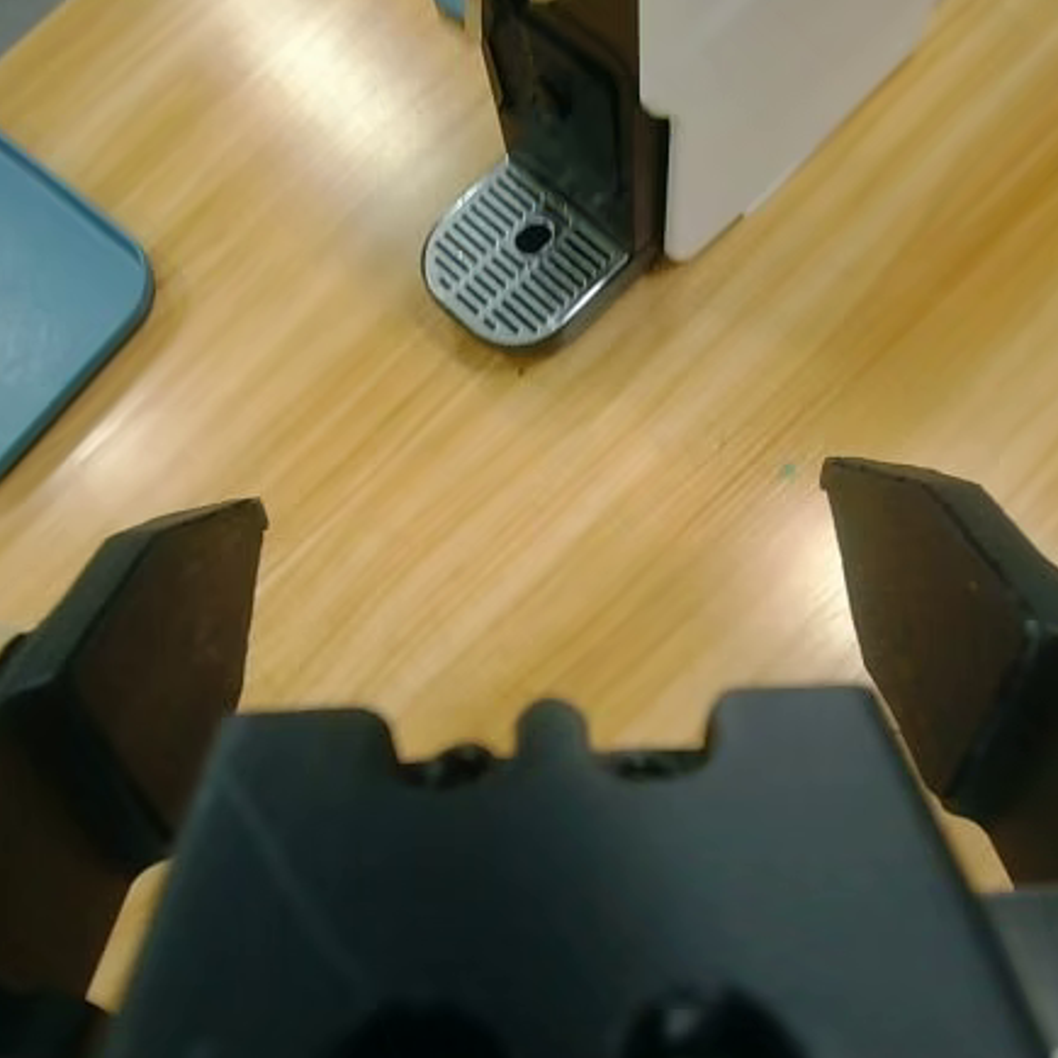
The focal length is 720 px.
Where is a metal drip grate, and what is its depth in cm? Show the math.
Position in the image: (519, 261)
Edges: (469, 327), (565, 204)
Apparent size = sqrt((565 - 469)^2 + (327 - 204)^2) = 156 px
Actual size ≈ 7.5 cm
Depth = focal length * actual size / apparent size = 720 * 7.5 / 156 = 34.6 cm
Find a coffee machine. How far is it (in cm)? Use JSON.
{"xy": [674, 59], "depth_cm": 23.1}
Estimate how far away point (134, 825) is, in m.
0.084
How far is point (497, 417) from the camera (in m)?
0.349
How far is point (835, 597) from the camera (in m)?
0.313
